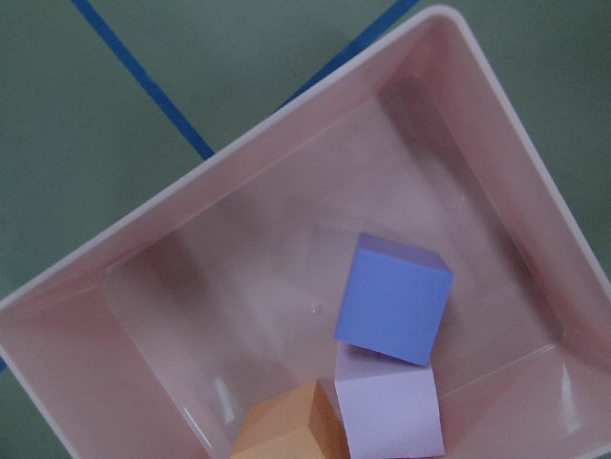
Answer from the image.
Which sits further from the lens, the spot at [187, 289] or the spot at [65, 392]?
The spot at [187, 289].
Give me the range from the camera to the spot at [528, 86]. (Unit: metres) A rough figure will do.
0.30 metres.
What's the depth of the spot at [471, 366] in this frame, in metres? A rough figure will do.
0.33 metres.
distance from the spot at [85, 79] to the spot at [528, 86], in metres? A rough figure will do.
0.32 metres.
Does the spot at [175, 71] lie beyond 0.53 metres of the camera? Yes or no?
No.
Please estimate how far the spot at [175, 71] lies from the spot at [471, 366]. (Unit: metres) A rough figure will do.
0.31 metres.
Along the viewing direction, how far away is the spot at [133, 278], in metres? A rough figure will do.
0.35 metres.
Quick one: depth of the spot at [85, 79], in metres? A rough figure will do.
0.34 metres.
